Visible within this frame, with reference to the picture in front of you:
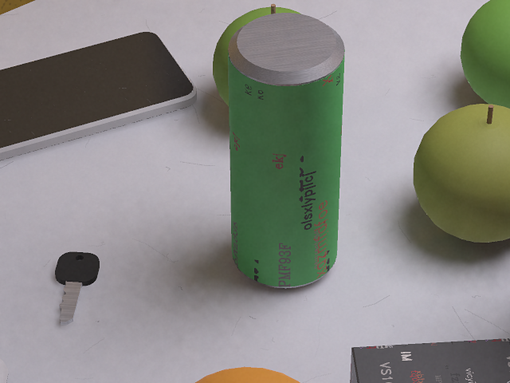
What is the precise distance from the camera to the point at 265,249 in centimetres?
80.9

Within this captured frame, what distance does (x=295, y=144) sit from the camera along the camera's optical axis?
0.764 metres

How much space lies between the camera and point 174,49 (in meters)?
0.979

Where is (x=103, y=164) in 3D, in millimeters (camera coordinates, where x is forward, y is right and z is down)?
(902, -82, -14)

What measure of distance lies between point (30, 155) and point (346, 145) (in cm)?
17.1

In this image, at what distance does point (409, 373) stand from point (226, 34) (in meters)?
0.243

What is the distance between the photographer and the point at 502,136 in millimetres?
817

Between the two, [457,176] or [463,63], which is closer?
[457,176]

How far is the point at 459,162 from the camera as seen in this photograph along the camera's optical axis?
32.05 inches

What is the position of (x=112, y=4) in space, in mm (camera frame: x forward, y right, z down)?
(1014, -86, -113)

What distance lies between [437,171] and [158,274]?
148 mm

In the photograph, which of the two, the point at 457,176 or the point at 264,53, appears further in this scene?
the point at 457,176

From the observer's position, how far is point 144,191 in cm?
88.5

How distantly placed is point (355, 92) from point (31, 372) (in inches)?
10.55

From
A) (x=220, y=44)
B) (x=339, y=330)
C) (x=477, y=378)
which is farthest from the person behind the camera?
(x=220, y=44)

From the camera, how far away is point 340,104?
2.529 feet

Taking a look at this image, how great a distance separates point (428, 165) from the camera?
2.710 ft

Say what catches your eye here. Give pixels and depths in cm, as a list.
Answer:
- key [75,280]: 83.0 cm
